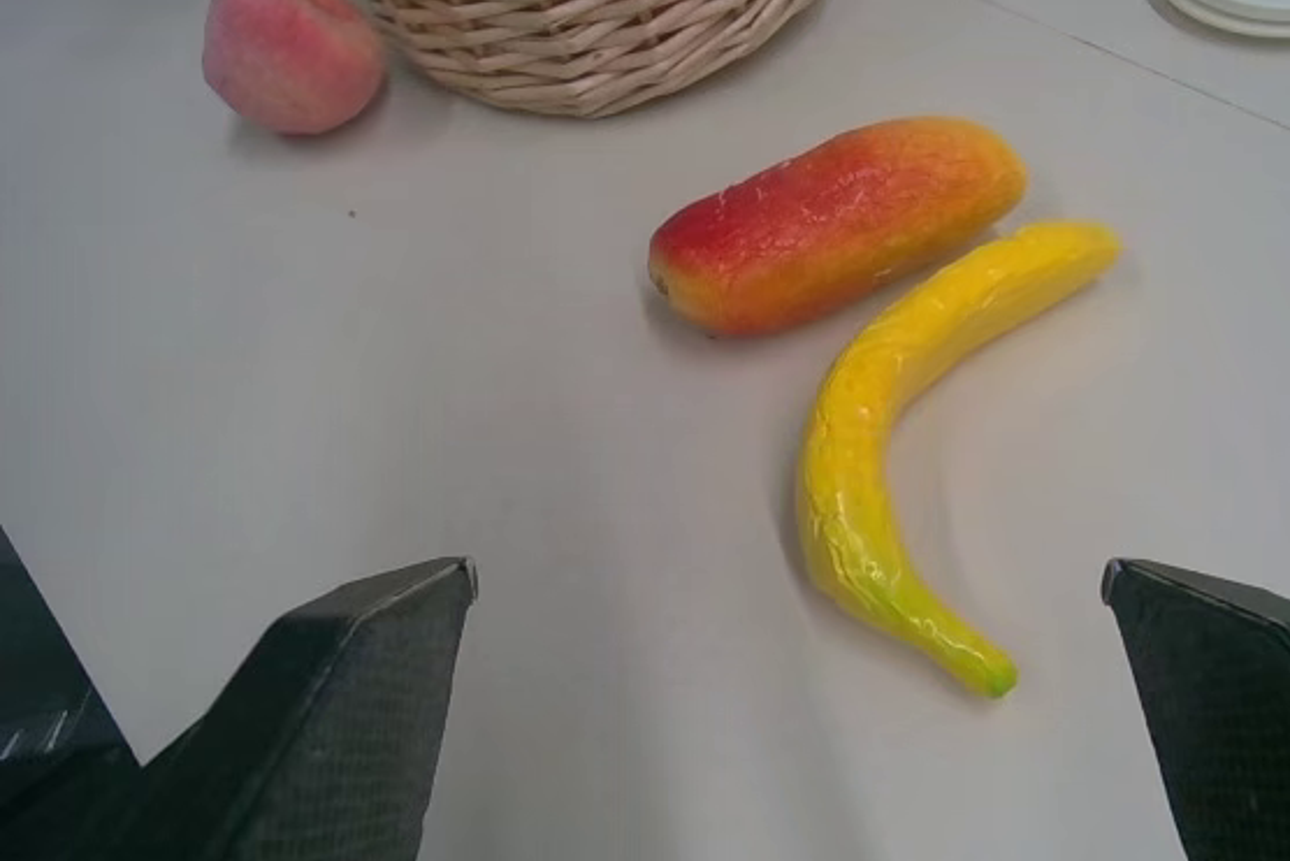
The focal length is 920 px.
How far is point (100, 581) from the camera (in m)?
0.258
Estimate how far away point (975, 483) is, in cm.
24.3
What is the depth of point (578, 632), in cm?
23.4
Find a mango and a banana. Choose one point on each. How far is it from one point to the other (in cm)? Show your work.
Mango: pixel (838, 219), depth ≈ 25.6 cm
Banana: pixel (852, 444), depth ≈ 22.2 cm
Difference across the image ≈ 6.5 cm
Depth difference = 25.6 - 22.2 = 3.4 cm
Total distance = sqrt(difference across the image^2 + depth difference^2) = sqrt(6.5^2 + 3.4^2) = 7.3 cm
